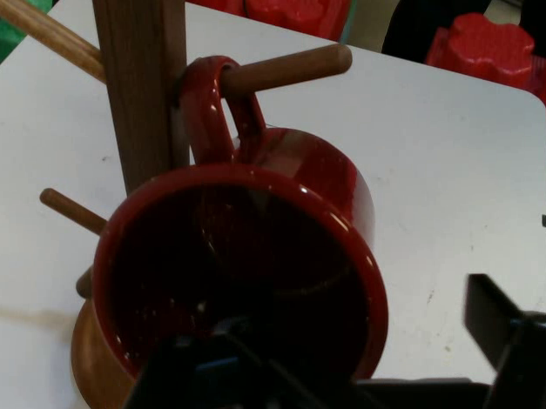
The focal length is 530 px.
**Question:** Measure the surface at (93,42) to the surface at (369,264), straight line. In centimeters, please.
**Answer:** Close to 55 centimeters.

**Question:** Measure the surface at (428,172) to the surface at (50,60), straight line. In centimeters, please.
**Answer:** Close to 43 centimeters.

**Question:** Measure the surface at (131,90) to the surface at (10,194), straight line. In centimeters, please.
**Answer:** Close to 35 centimeters.

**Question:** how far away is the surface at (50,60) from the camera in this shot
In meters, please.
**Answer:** Maybe 0.58 meters.

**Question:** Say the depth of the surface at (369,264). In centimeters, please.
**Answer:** That's 15 centimeters.

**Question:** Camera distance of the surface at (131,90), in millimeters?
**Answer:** That's 182 millimeters.

